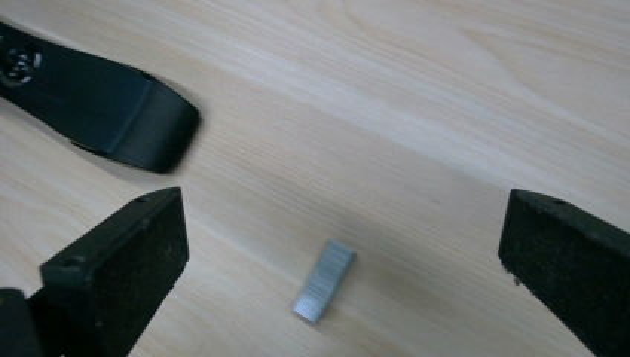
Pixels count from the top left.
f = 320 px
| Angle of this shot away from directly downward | 16 degrees |
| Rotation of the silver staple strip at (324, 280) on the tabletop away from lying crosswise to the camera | 61 degrees |
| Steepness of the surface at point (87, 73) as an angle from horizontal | 1 degree |
